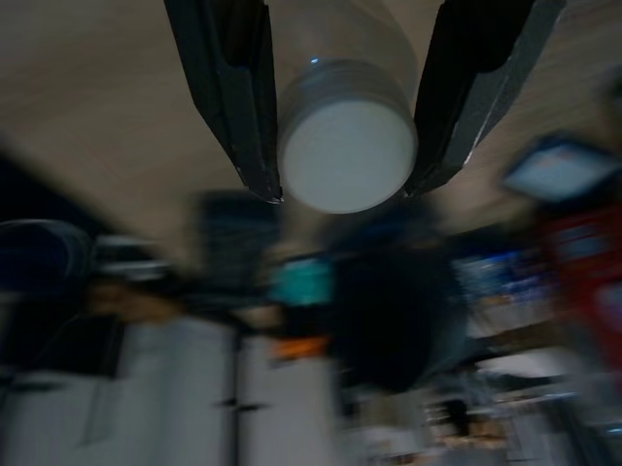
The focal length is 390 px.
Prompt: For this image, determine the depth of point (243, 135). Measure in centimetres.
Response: Approximately 8 cm.

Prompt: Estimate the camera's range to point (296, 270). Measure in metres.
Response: Point (296, 270) sits about 0.55 m away.

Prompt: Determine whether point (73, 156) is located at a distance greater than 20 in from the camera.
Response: no

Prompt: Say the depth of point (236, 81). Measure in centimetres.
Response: Around 7 cm.

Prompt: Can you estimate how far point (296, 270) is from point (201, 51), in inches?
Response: Straight line: 19 in.

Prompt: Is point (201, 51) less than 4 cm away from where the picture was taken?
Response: no

